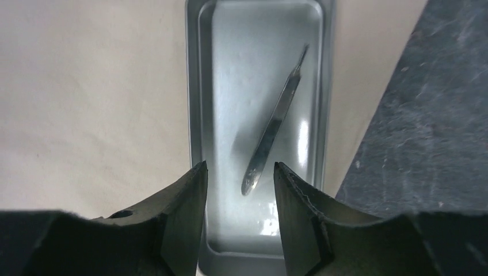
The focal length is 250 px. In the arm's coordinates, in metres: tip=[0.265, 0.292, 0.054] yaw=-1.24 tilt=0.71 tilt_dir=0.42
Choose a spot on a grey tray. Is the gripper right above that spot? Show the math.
Grey tray: at (248, 35)
Where the gripper would land: (244, 150)
Offset right in the image ≈ 0.002 m
Offset up in the image ≈ 0.084 m
Image right, in the arm's axes = (cos(yaw), sin(yaw)) = (cos(-1.24), sin(-1.24)) = (0.325, -0.946)
Image up, in the arm's axes = (-sin(yaw), cos(yaw)) = (0.946, 0.325)
Move = offset right × image right + offset up × image up = 0.002 × (0.325, -0.946) + 0.084 × (0.946, 0.325) = (0.080, 0.025) m
New position = tip + move = (0.265, 0.292) + (0.080, 0.025) = (0.345, 0.317) m
Distance to move = √(0.080² + 0.025²) = 0.084 m
Lined up (within 0.02 m)? 0.084 ≥ 0.02, so no
